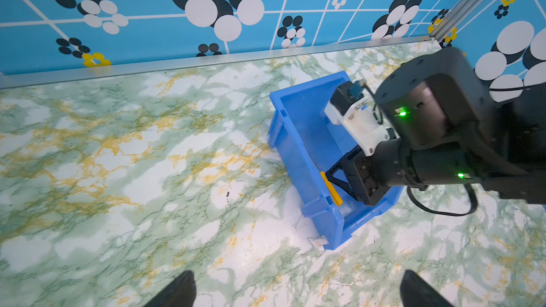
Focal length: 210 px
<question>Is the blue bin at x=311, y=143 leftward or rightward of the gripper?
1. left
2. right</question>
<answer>2</answer>
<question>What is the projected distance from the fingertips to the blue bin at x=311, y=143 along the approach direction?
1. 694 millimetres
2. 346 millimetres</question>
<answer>2</answer>
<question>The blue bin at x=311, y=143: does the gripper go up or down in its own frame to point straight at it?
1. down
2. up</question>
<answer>1</answer>
